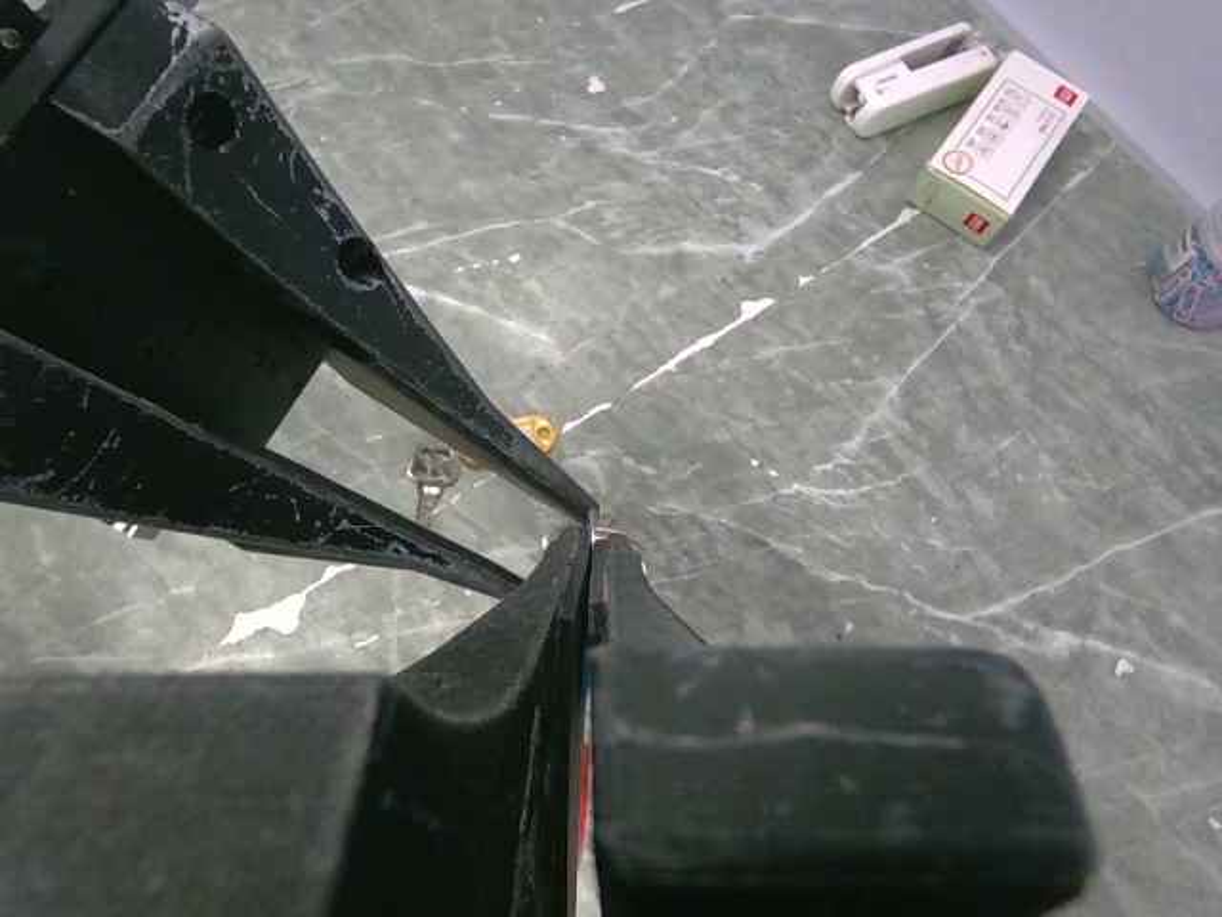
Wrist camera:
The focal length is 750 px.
* **the small box breadth:** 5.2 cm.
* **the small box distance from viewpoint:** 42.9 cm.
* **range to the white stapler:** 45.6 cm.
* **the white stapler grasp width:** 4.4 cm.
